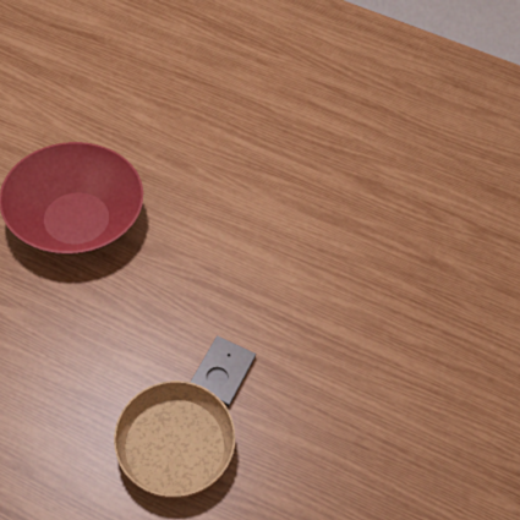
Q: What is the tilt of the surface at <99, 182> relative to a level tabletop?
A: 44°
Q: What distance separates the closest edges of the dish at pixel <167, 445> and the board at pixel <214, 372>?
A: 0.01 m
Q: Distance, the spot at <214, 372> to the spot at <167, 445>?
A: 0.09 m
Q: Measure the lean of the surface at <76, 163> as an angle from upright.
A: 43°
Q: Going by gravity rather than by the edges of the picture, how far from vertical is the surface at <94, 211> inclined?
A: 90°
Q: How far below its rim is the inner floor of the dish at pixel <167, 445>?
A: 0.03 m
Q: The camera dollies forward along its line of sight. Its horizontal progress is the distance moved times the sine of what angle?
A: 35°
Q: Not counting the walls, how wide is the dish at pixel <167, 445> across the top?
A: 0.11 m
